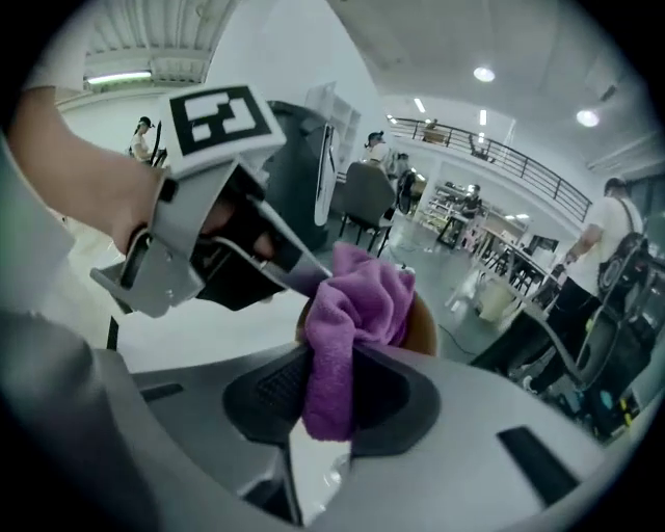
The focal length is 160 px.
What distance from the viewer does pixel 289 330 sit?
0.214 m

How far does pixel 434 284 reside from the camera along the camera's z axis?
4.555 feet

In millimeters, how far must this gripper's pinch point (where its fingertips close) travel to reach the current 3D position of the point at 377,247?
1678

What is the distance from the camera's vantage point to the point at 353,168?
970 millimetres

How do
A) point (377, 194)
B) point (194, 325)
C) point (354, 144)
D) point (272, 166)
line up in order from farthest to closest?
point (354, 144) > point (377, 194) > point (272, 166) > point (194, 325)

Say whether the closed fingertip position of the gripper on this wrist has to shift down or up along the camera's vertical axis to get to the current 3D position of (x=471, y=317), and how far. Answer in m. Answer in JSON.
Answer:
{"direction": "down", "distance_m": 0.426}

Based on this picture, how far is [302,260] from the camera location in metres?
0.106

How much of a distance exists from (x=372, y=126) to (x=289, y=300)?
3364 mm

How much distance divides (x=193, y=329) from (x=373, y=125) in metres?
3.509

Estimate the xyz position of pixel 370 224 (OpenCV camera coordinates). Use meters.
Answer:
(0.270, -0.272, 1.095)

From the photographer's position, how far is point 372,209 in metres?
1.025

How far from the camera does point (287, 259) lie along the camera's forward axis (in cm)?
10.0

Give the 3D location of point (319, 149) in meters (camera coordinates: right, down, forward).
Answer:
(-0.081, -0.687, 0.825)

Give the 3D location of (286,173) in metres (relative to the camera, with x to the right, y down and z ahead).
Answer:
(-0.249, -0.479, 0.752)

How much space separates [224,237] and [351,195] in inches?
44.28

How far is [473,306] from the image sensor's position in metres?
1.216

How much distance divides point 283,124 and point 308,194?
43.6cm

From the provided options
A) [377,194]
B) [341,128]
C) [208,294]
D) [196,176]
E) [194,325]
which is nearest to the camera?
[196,176]

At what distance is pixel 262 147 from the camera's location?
6.9 centimetres

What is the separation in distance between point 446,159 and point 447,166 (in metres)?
0.200

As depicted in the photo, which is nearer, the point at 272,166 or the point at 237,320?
the point at 237,320

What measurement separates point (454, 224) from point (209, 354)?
4098 millimetres

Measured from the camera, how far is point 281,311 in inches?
9.38

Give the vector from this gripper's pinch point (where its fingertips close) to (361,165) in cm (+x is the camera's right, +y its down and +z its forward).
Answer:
(19.2, -69.0, 81.9)

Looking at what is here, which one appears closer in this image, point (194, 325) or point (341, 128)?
point (194, 325)

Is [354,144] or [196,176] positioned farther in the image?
[354,144]

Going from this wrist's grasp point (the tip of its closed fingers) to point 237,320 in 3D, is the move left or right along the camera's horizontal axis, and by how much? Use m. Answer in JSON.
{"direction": "left", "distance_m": 0.135}
